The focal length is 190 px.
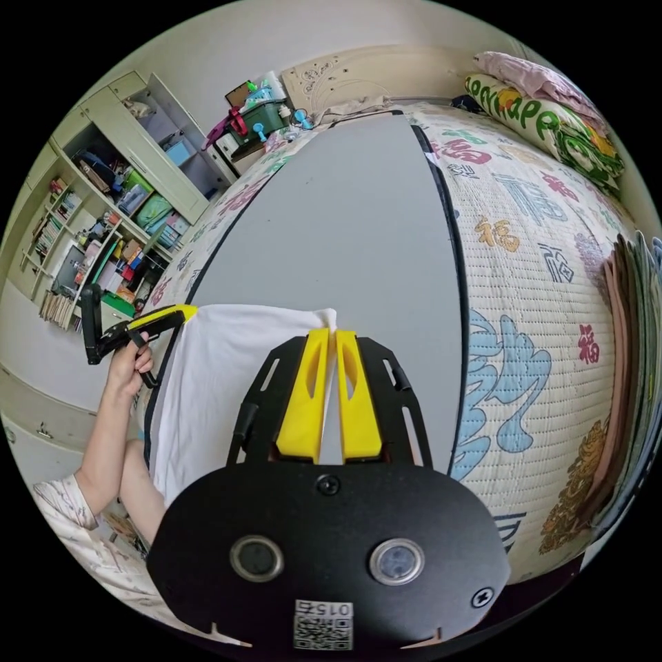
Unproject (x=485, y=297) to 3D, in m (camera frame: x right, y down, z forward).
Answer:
(0.182, -0.044, 0.180)

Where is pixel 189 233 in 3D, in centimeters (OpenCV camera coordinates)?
(-177.4, -130.3, 192.1)

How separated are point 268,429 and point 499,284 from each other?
10.66 inches

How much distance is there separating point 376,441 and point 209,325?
0.319m

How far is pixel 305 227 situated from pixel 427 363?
0.289 meters

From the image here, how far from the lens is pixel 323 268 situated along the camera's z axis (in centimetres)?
25.5

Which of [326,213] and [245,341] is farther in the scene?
[326,213]

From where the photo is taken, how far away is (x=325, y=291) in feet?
0.781

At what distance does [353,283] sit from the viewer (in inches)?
8.95

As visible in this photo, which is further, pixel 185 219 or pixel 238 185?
pixel 185 219

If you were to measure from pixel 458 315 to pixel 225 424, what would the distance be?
29.3 centimetres

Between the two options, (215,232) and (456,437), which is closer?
(456,437)

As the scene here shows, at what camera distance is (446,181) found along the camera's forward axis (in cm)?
26.3

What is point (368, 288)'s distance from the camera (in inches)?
8.55

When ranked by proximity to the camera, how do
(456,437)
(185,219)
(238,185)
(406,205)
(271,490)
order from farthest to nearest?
1. (185,219)
2. (238,185)
3. (406,205)
4. (456,437)
5. (271,490)

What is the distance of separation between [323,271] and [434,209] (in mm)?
195

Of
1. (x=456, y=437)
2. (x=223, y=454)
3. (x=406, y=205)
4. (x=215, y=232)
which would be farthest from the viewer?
(x=215, y=232)

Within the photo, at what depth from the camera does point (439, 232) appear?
211 millimetres

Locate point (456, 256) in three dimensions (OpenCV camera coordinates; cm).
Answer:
(15.7, -9.5, 19.6)

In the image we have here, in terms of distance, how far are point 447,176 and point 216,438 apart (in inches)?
23.42

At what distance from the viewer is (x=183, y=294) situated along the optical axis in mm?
449

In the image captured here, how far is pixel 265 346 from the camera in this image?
23.1cm

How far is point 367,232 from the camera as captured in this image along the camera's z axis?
0.253m
